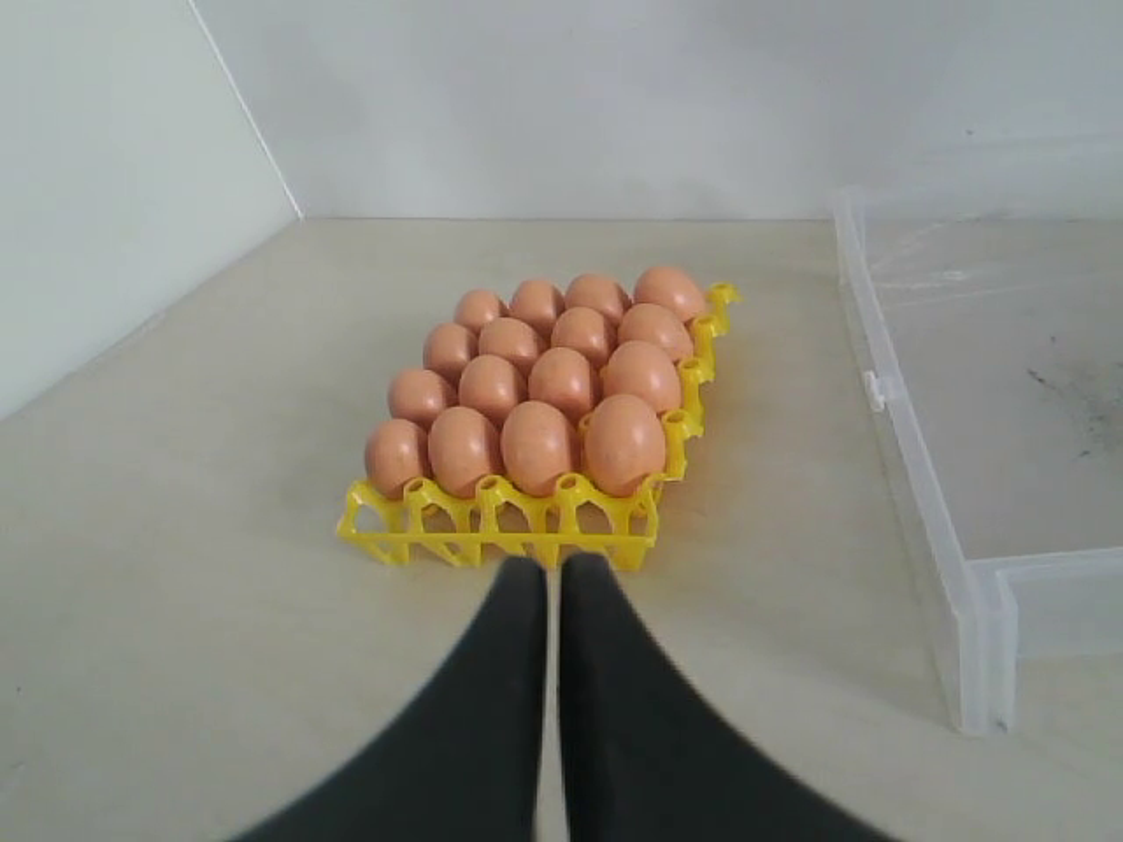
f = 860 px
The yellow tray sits 20 inches from the camera.
